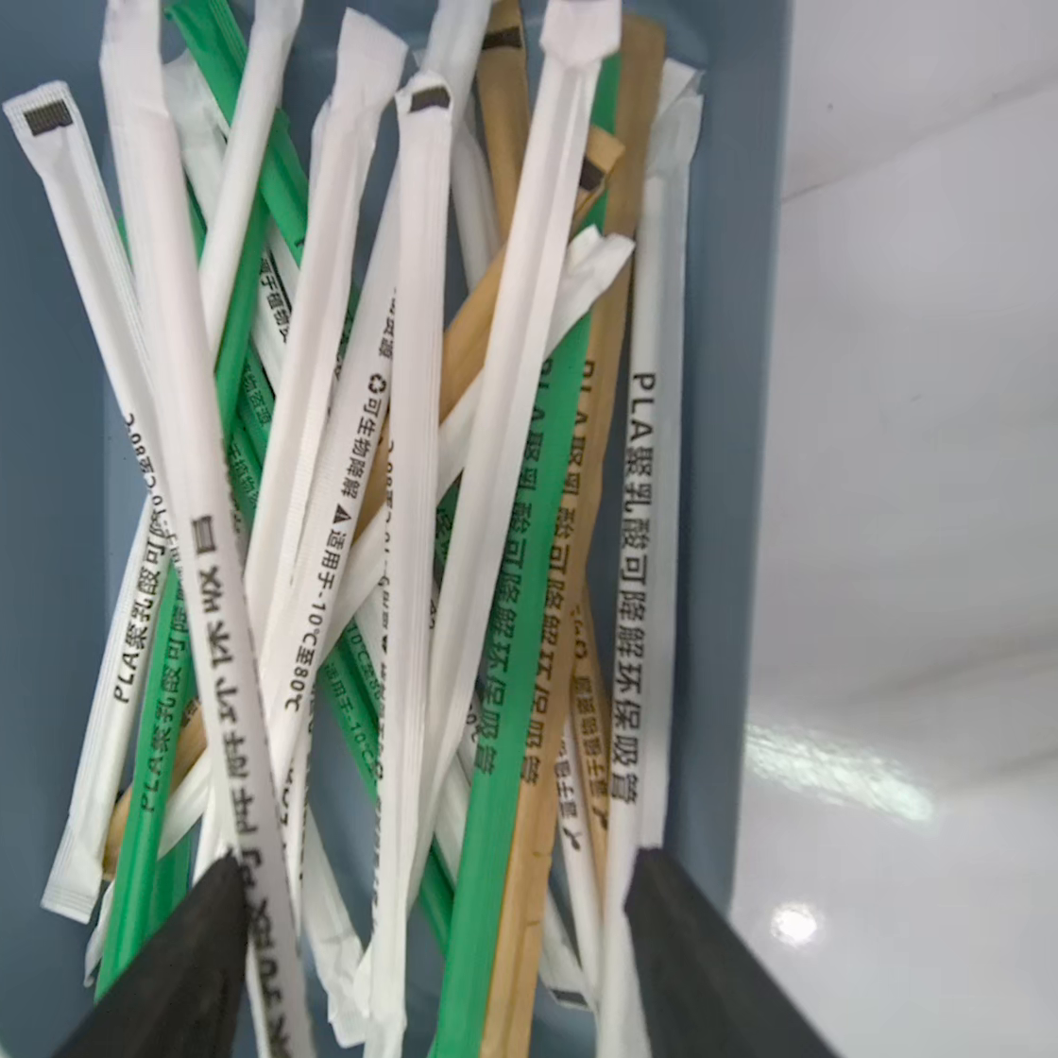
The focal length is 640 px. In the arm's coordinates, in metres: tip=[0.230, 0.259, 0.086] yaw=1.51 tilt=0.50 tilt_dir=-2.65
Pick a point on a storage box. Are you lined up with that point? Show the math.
Storage box: at (31, 588)
Where the gripper would land: (502, 788)
Error right in the image ≈ -0.129 m
Error up in the image ≈ 0.037 m
Image right, in the arm's axes = (cos(yaw), sin(yaw)) = (cos(1.51), sin(1.51)) = (0.061, 0.998)
Image up, in the arm's axes = (-sin(yaw), cos(yaw)) = (-0.998, 0.061)
Move = error right × image right + error up × image up = -0.129 × (0.061, 0.998) + 0.037 × (-0.998, 0.061) = (-0.045, -0.126) m
Goal = tip + move = (0.230, 0.259) + (-0.045, -0.126) = (0.185, 0.133) m
Distance to move = √((-0.045)² + (-0.126)²) = 0.134 m
Lined up (within 0.02 m)? 0.134 ≥ 0.02, so no
